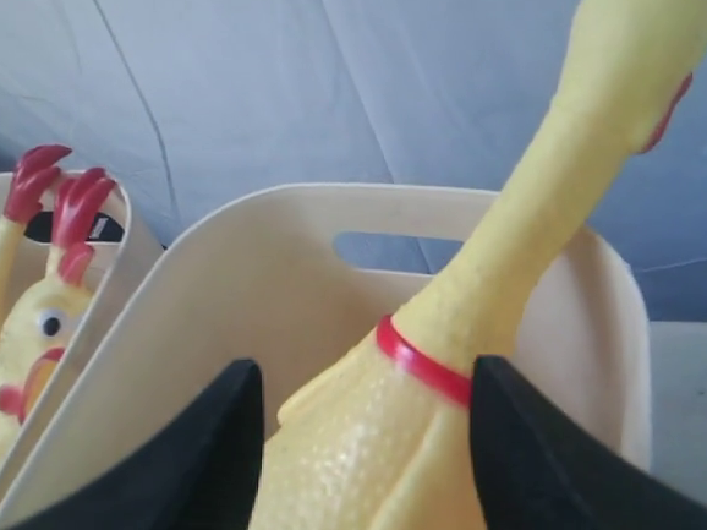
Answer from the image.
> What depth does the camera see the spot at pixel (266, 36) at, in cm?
Roughly 39.0 centimeters.
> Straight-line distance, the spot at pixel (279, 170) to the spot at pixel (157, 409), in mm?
My estimate is 285 millimeters.
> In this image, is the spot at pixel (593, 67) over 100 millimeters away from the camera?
yep
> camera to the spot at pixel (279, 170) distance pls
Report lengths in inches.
The camera is 19.7 inches from the spot at pixel (279, 170).
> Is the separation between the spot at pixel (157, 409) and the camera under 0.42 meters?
yep
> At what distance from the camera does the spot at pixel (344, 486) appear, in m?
The spot at pixel (344, 486) sits about 0.164 meters away.
